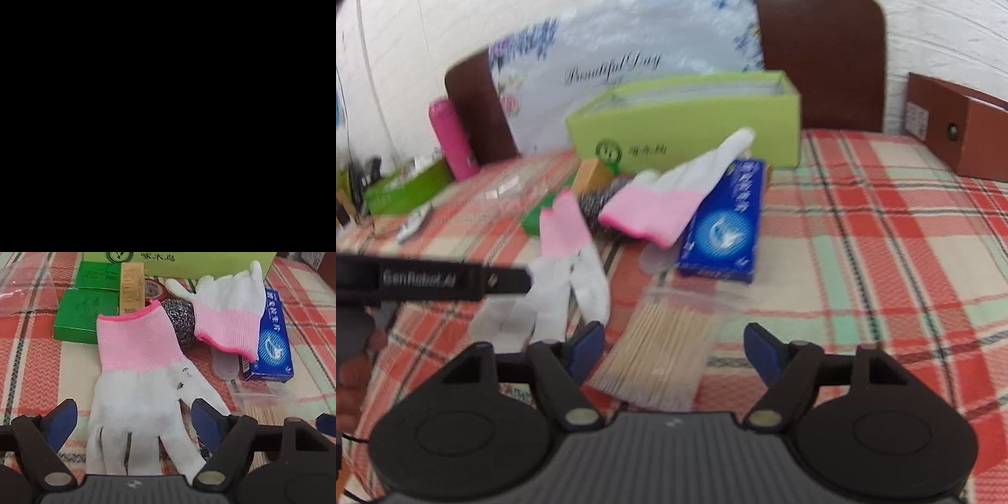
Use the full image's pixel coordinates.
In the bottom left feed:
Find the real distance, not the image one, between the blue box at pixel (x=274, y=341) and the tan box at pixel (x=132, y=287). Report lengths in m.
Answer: 0.158 m
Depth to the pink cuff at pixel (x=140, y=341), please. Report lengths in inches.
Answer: 8.6 in
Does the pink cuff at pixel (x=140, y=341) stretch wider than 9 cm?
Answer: No
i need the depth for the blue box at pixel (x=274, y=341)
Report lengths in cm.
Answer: 24.5 cm
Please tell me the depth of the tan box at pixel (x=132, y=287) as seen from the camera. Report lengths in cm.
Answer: 24.9 cm
